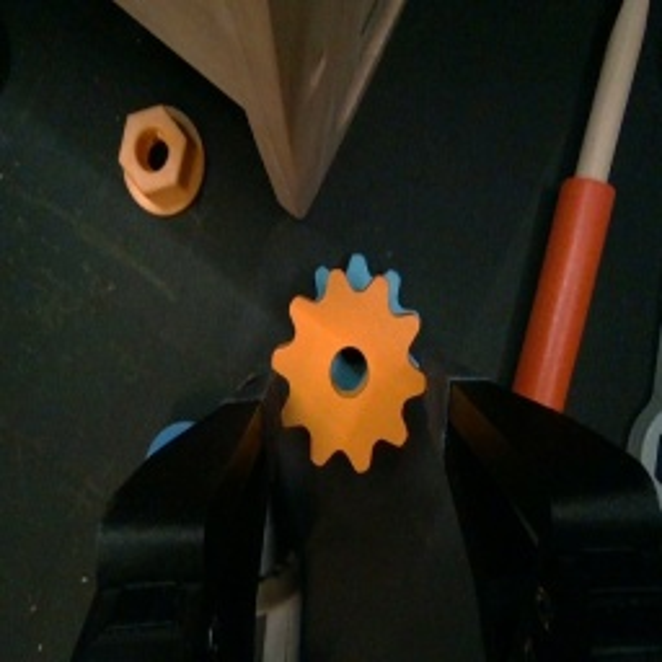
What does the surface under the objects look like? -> It is a dark, nearly black flat surface with a few light specks and marks.
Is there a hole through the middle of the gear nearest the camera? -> Yes, it has a round hole in its center.
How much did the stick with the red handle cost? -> The photo can't tell its price.
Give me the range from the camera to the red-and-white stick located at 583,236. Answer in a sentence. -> The depth of the red-and-white stick located at 583,236 is 15.4 cm.
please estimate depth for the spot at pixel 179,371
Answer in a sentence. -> The camera sees the spot at pixel 179,371 at a depth of 17.1 cm.
